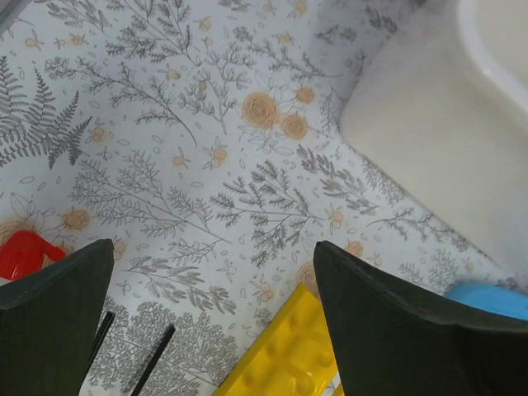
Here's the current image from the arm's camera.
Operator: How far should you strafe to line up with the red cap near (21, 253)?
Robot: Left: 14.6 centimeters
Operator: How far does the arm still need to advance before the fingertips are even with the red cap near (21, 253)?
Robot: 5.8 centimeters
